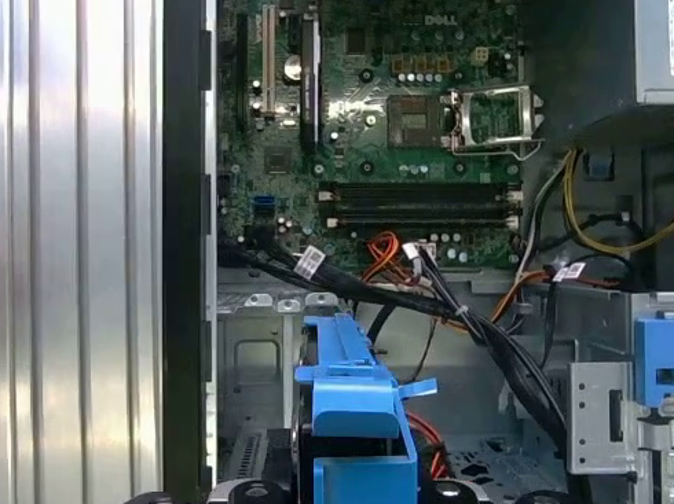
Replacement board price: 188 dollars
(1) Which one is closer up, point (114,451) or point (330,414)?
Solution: point (330,414)
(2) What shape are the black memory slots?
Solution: Long, thin rectangles
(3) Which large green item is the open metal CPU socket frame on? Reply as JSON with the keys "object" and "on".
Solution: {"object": "metal CPU socket frame", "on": "motherboard"}
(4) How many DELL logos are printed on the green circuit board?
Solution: One
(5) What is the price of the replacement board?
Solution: 188 dollars
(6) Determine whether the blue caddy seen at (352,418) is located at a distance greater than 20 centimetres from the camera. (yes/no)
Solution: No.
